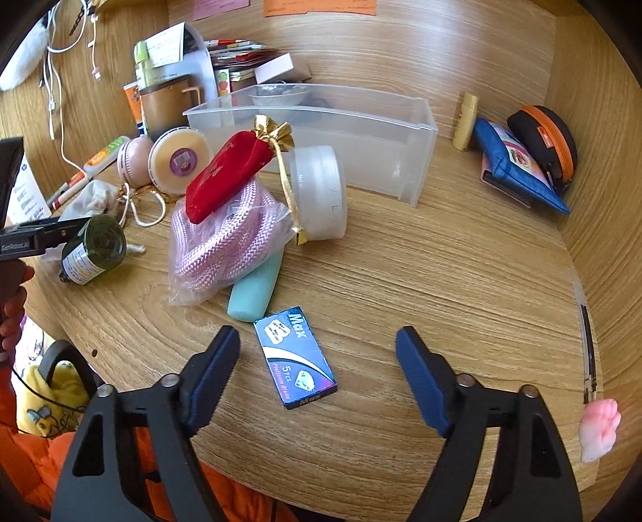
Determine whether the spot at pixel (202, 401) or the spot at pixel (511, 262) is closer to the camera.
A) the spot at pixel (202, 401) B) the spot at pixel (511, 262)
A) the spot at pixel (202, 401)
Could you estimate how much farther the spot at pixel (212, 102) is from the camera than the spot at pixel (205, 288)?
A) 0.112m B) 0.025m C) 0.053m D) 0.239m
A) 0.112m
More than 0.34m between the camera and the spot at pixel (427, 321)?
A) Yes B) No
B) No
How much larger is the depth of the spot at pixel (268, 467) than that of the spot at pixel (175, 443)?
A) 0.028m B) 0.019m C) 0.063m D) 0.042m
D) 0.042m
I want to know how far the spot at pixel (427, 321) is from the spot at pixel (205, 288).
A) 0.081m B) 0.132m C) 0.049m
B) 0.132m
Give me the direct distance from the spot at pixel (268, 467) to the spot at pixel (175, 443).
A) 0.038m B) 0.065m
B) 0.065m
